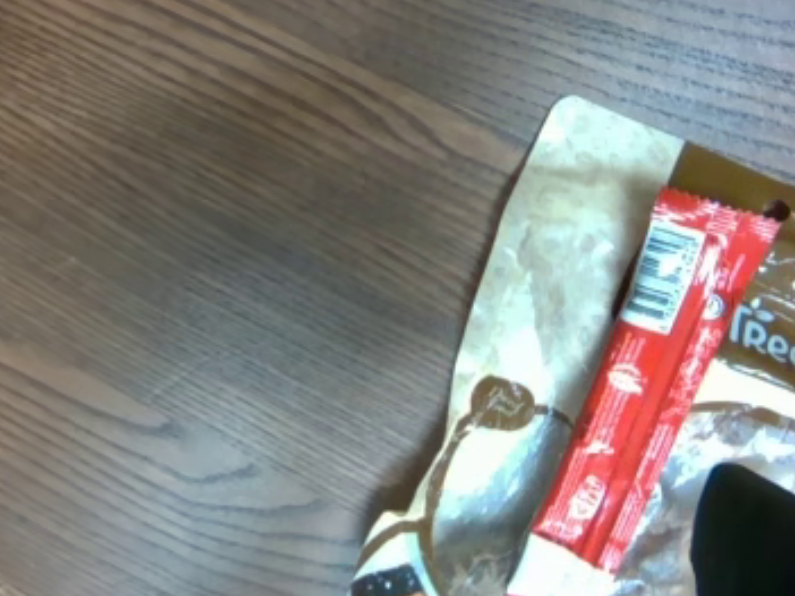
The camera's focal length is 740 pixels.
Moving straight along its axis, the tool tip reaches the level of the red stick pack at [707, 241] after 5 inches.
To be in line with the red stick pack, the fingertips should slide 5 inches right.
